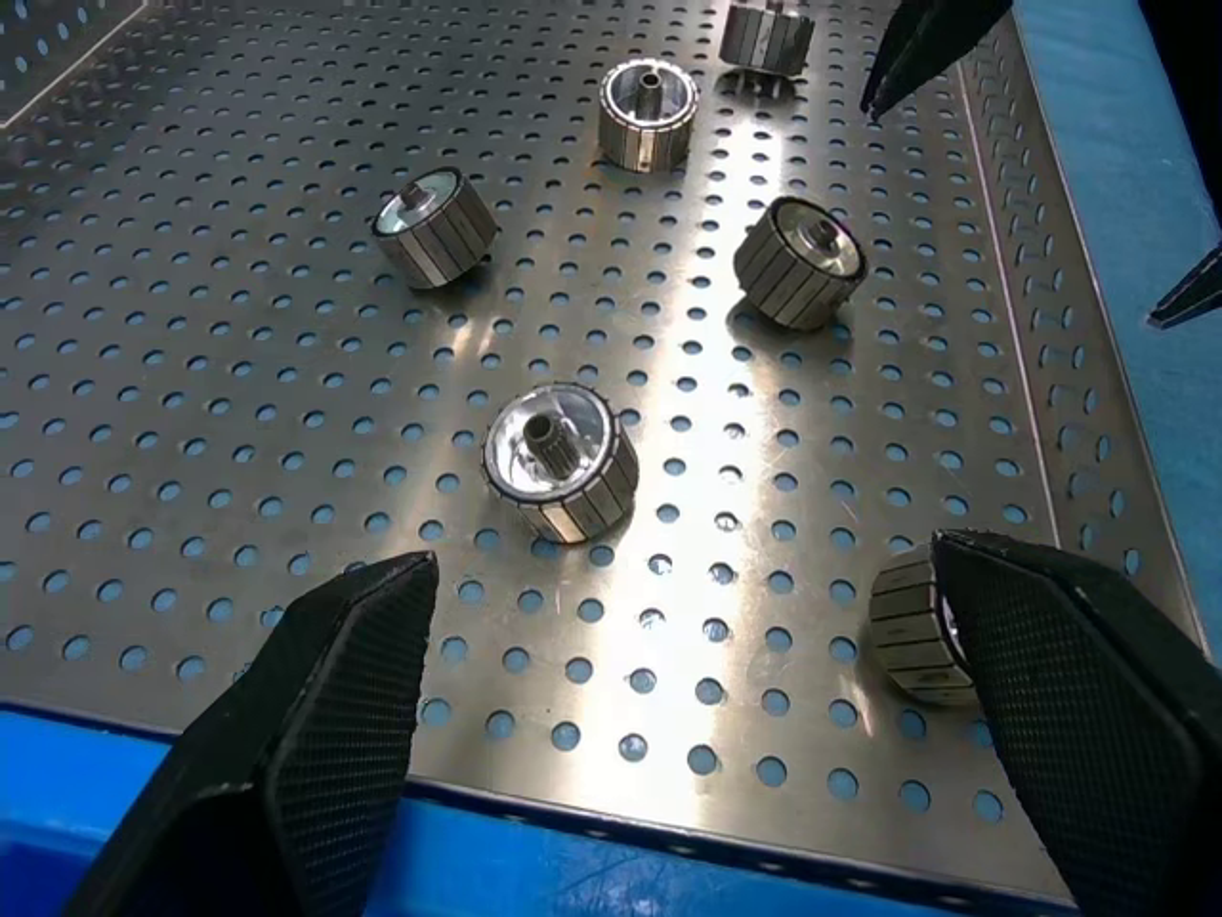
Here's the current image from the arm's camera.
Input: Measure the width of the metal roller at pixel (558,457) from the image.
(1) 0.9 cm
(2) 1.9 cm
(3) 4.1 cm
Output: (3) 4.1 cm
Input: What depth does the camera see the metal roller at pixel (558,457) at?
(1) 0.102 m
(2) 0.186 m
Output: (2) 0.186 m
